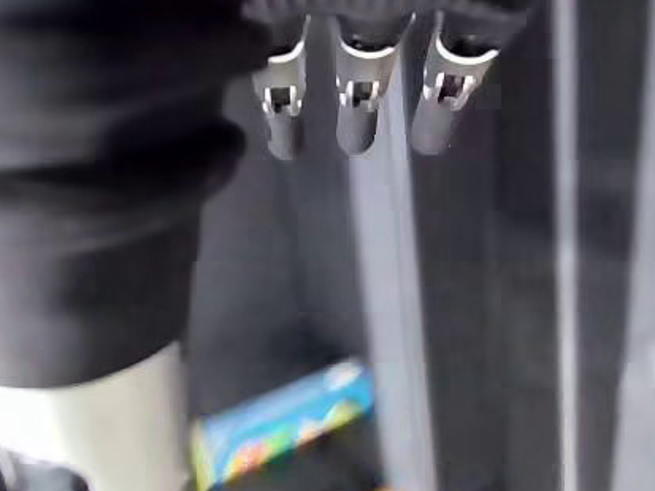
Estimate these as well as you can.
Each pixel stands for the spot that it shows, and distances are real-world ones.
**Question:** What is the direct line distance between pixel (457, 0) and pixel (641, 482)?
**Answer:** It comes to 75.5 centimetres.

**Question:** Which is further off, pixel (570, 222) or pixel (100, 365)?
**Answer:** That's pixel (570, 222).

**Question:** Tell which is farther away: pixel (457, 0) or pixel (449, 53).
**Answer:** Farther: pixel (449, 53)

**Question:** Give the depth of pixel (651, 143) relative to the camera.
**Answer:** About 54.5 centimetres from the camera.

